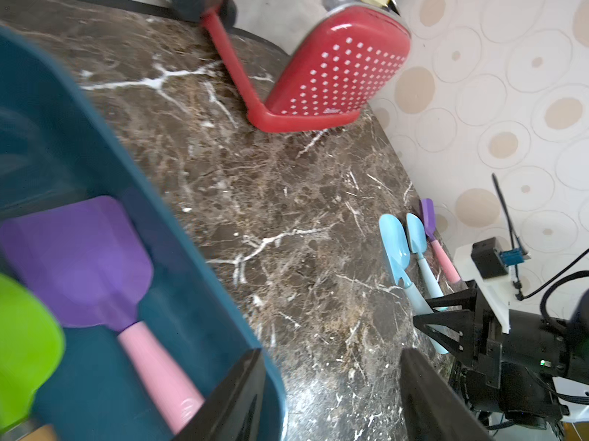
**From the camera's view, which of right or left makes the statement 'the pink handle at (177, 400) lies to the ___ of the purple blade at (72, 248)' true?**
Right.

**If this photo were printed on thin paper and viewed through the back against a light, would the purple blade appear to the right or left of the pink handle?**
Right.

